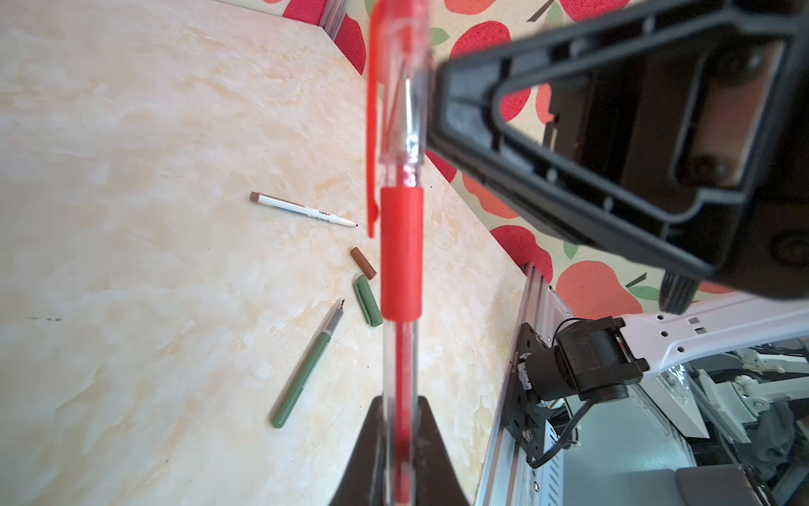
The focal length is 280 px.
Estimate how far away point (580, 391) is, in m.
0.35
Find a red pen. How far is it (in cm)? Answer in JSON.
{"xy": [400, 58], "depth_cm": 6.0}
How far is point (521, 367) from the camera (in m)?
0.43
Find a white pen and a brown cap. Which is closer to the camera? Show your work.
White pen: pixel (262, 199), depth: about 30.9 cm
Brown cap: pixel (358, 255), depth: about 35.2 cm
Comparison: 30.9 < 35.2
Answer: white pen
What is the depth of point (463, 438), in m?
0.32
